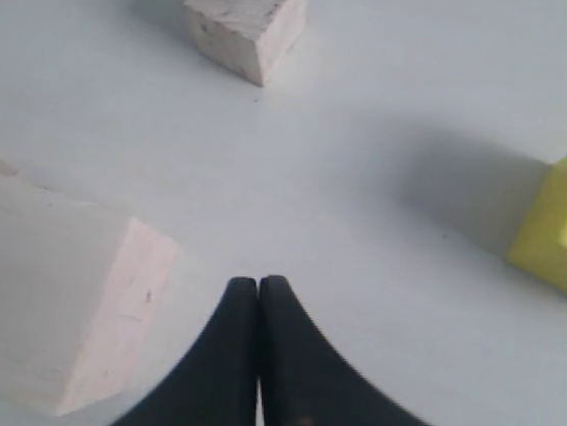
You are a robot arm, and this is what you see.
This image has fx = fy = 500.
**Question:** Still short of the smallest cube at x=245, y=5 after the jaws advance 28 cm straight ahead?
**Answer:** No

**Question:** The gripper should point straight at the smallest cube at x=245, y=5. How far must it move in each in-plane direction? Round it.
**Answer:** Left: 0 cm, then up: 6 cm

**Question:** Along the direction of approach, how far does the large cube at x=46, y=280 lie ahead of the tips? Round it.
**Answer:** About 8 cm

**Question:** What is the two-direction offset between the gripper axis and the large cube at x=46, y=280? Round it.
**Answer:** Left: 8 cm, then down: 4 cm

